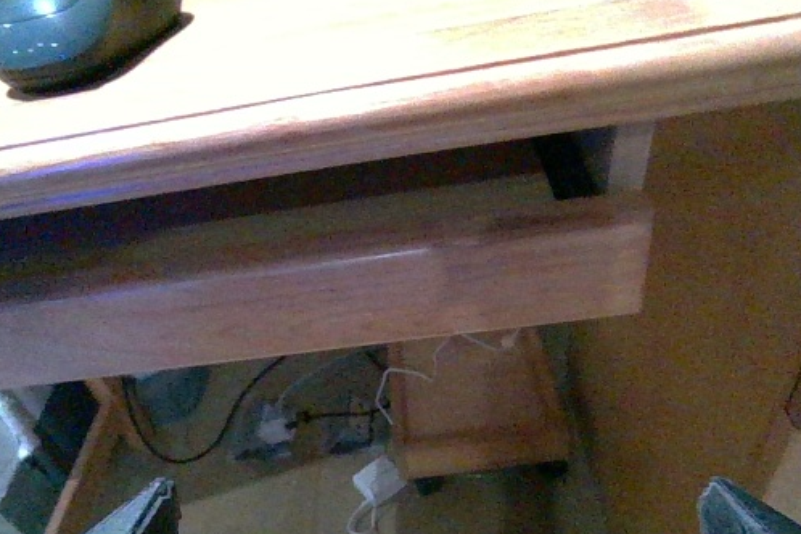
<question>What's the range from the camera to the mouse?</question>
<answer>238 millimeters</answer>
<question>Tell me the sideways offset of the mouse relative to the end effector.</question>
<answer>Left by 128 millimeters</answer>
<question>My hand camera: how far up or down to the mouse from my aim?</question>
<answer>Up by 59 millimeters</answer>
